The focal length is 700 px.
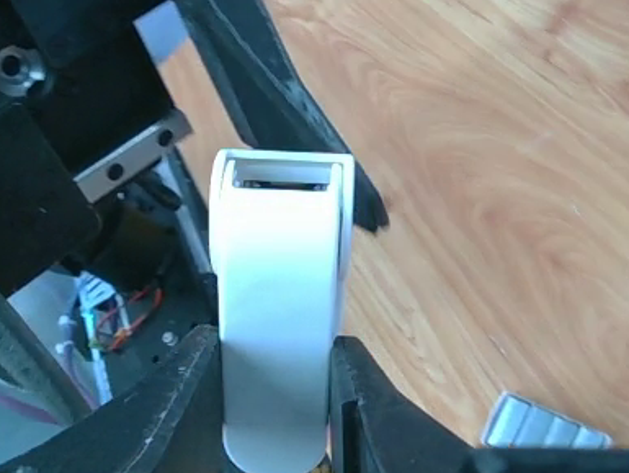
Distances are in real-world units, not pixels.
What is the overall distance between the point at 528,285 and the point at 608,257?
44mm

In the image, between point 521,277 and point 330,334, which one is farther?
point 521,277

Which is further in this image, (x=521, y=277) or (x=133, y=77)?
(x=521, y=277)

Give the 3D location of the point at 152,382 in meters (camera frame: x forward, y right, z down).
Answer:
(0.110, -0.026, 0.023)

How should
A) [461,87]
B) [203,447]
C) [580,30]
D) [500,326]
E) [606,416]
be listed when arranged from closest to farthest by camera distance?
[203,447], [606,416], [500,326], [580,30], [461,87]

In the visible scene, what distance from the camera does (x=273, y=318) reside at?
13.2 centimetres

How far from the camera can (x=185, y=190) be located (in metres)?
0.604

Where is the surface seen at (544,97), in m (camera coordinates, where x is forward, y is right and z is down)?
(0.441, 0.144, -0.086)

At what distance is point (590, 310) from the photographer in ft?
1.195

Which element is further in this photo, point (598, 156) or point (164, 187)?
point (164, 187)

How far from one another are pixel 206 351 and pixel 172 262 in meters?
0.439

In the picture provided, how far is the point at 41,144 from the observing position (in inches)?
7.84

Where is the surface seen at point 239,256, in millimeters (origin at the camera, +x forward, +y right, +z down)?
(128, -14, 4)

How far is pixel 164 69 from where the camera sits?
0.712 metres

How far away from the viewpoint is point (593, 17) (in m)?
0.448

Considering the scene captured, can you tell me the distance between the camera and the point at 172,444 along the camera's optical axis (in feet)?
0.287

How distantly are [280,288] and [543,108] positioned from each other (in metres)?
0.353

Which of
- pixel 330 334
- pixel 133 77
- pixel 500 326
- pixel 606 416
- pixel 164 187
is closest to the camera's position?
pixel 330 334

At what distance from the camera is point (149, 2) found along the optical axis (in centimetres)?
20.2

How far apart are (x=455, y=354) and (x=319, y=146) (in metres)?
0.243

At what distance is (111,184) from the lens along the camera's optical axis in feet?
0.731

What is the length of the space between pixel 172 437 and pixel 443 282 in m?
0.346

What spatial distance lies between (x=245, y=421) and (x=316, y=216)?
0.045 m
